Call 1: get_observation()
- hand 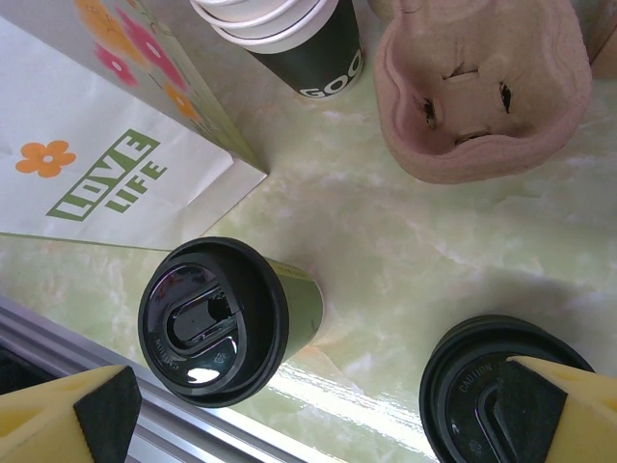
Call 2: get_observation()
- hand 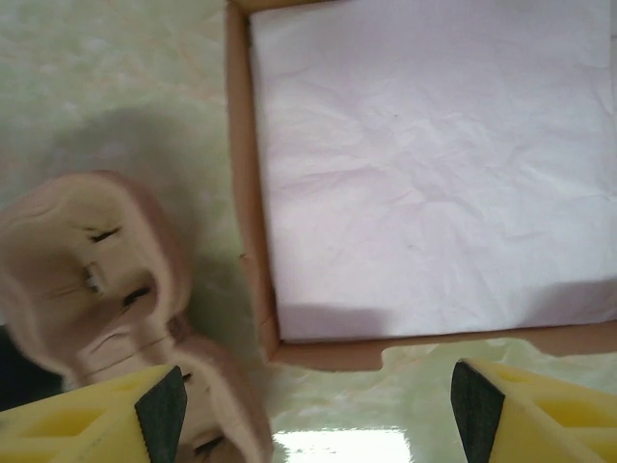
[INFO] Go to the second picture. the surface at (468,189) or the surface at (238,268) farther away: the surface at (238,268)
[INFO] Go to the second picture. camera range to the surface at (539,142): 20.8cm
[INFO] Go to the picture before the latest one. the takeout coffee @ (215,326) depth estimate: 18.2cm
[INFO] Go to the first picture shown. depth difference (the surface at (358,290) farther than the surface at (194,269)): 9.3cm
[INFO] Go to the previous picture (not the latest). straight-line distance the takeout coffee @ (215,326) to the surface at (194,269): 3.1cm
